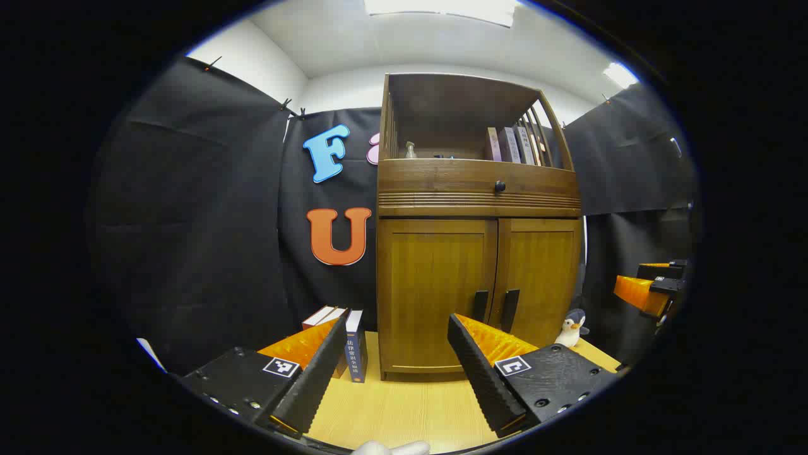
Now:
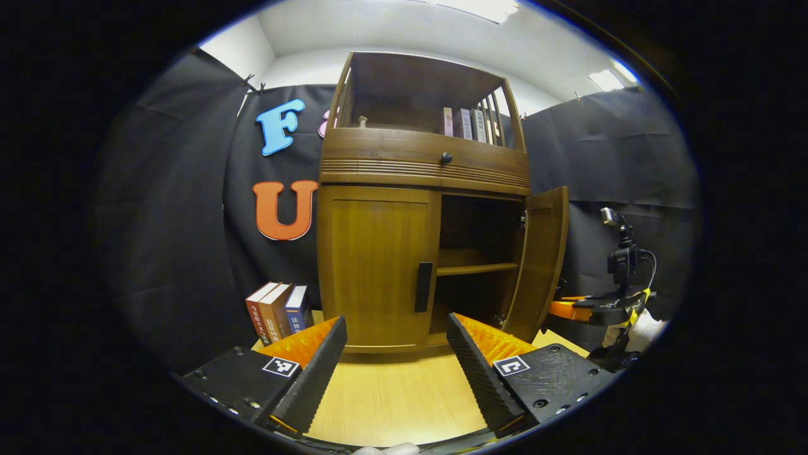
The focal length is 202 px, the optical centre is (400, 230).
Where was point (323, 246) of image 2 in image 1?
[382, 276]
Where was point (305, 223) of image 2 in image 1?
[360, 249]
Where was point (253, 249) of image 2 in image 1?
[309, 274]
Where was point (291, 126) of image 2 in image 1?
[340, 153]
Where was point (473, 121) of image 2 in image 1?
[518, 139]
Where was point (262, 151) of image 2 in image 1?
[314, 179]
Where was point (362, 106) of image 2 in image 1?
[406, 131]
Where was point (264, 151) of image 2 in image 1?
[315, 179]
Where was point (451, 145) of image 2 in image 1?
[501, 171]
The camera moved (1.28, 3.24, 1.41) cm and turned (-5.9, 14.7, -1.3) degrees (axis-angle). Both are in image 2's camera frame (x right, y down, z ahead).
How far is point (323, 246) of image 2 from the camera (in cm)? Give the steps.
Same point in image 1: (382, 276)
Lens distortion: small
Without the rotation = (382, 276) rotated by (5.9, -14.7, 1.3) degrees = (327, 255)
Shift in y = 255 - 246 = 9 px, too small to triangulate
Estimated depth ~ 42.0 cm
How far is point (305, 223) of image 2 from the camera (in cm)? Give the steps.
Same point in image 1: (360, 249)
Lens distortion: too large to triangulate
Estimated depth ~ 83.5 cm
